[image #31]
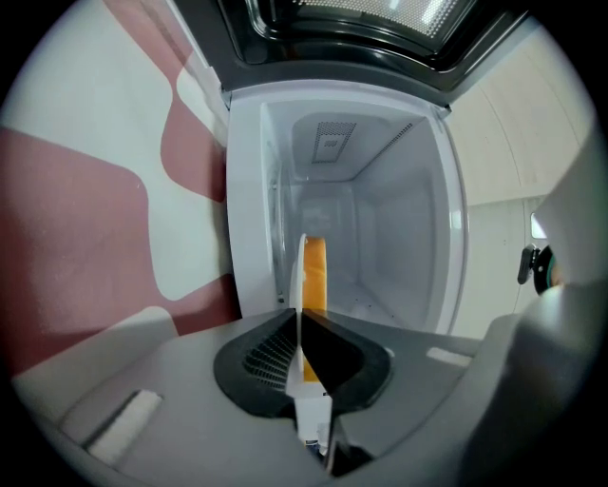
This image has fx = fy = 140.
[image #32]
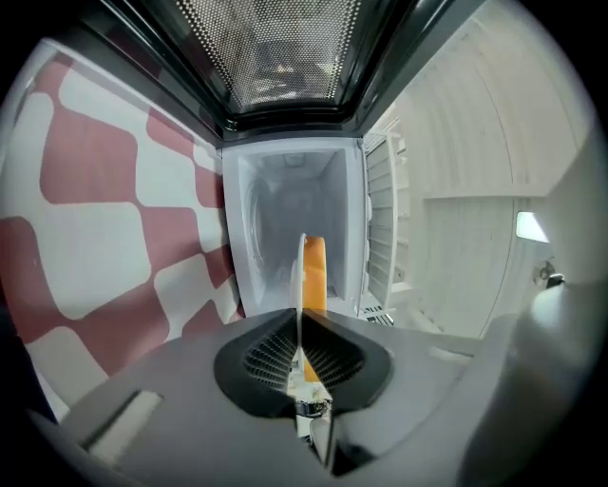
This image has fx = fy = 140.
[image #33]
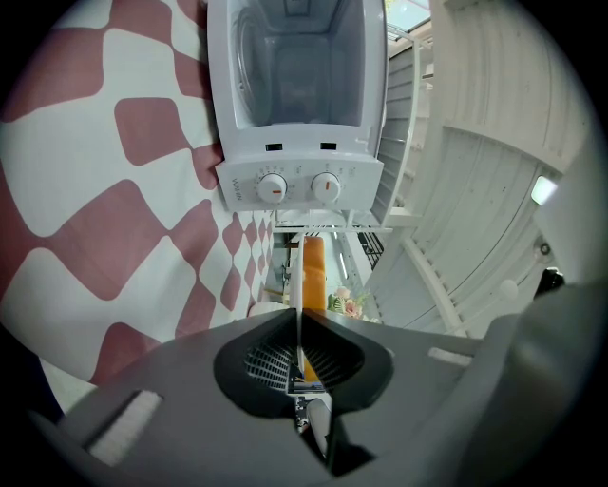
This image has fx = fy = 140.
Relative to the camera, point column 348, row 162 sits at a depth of 17 cm.
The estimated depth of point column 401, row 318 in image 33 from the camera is 233 cm.
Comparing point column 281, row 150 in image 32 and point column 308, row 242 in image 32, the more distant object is point column 281, row 150 in image 32.
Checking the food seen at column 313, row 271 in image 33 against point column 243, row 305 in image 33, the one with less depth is the food seen at column 313, row 271 in image 33.
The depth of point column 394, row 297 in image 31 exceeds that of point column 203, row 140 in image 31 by 10 cm.
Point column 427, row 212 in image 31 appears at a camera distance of 13 cm.
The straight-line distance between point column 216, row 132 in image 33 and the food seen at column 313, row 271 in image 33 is 25 cm.
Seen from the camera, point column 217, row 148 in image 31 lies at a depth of 11 cm.
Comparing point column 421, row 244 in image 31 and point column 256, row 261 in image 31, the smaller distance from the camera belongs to point column 256, row 261 in image 31.
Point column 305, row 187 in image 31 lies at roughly 35 cm from the camera.
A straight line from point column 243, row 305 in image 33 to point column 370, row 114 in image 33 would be 44 cm long.
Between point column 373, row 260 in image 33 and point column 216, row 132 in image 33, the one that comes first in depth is point column 216, row 132 in image 33.
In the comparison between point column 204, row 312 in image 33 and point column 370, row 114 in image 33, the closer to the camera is point column 370, row 114 in image 33.
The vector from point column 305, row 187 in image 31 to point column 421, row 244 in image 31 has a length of 28 cm.
